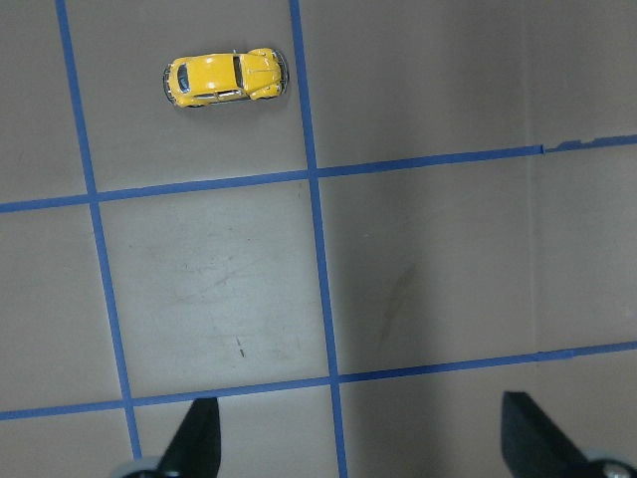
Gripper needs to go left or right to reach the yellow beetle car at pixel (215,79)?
Left.
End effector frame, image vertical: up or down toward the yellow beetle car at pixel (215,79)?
Up.
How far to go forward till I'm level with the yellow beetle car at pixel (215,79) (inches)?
12.5 inches.
